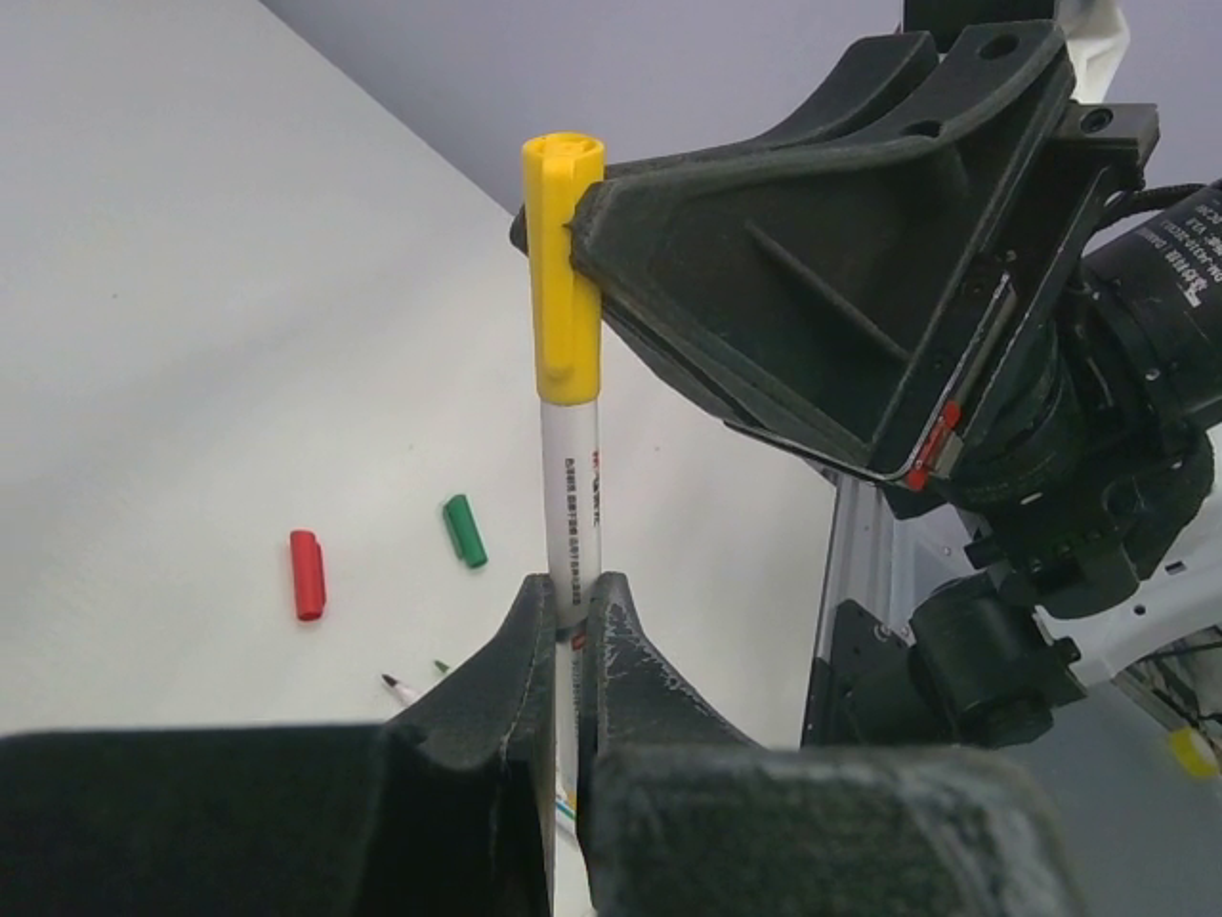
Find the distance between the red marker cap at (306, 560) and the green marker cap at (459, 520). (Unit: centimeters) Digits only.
8.7

